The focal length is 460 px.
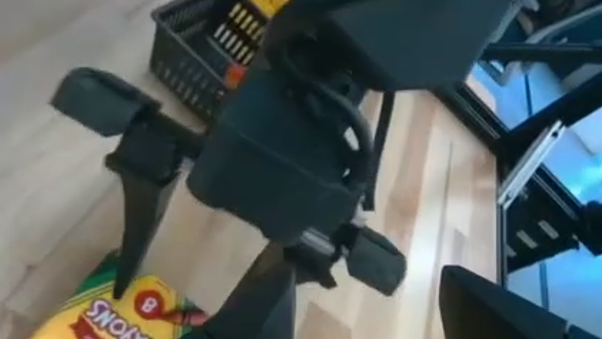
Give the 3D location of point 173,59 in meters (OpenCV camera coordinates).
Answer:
(-0.093, -0.080, 0.353)

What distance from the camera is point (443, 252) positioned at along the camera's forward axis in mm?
501

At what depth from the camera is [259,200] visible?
171 mm

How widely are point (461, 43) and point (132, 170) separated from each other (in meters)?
0.15

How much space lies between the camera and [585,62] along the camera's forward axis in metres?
0.60

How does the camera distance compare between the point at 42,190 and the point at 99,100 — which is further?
the point at 42,190

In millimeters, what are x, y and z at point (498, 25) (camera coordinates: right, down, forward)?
(63, -46, 147)

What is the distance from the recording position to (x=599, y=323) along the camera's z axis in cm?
262.1

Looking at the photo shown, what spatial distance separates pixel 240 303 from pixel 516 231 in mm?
811

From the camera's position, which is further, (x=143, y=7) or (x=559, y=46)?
(x=559, y=46)

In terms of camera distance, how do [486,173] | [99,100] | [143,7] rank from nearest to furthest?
[99,100]
[143,7]
[486,173]

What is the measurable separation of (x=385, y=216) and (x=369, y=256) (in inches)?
9.89

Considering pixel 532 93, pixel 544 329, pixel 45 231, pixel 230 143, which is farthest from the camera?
pixel 532 93

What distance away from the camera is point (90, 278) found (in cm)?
25.8

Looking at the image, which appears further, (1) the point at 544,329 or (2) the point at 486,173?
(2) the point at 486,173

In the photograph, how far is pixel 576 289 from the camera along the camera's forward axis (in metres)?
2.68

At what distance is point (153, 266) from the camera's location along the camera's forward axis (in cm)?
29.5

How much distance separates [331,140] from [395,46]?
55mm

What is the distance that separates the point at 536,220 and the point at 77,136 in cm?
72.1

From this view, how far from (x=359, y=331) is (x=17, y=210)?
0.829 ft

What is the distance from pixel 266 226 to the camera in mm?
174

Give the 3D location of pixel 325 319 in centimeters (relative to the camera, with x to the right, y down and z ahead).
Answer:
(1.9, 11.7, 35.2)

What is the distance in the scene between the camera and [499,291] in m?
0.09
